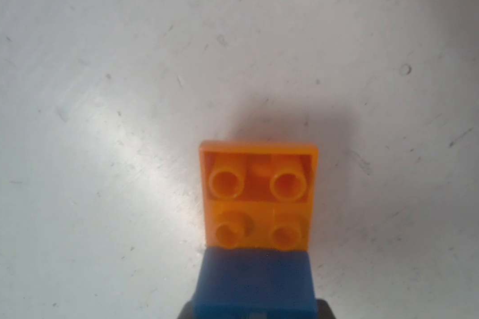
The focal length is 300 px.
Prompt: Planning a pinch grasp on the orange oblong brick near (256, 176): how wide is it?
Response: 1.2 in

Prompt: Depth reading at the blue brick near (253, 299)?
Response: 3.0 in

